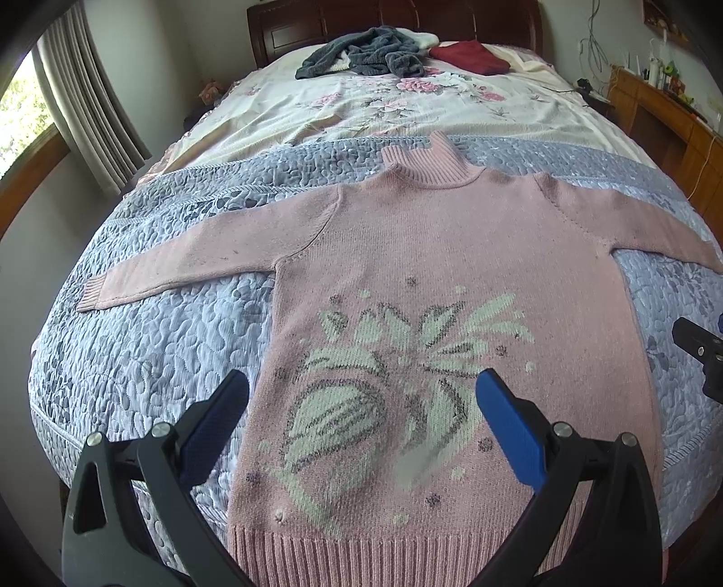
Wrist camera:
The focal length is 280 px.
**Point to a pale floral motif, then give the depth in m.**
439,325, 0.267 m

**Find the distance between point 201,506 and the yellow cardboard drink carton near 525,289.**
I can't tell, because I don't see any yellow cardboard drink carton.

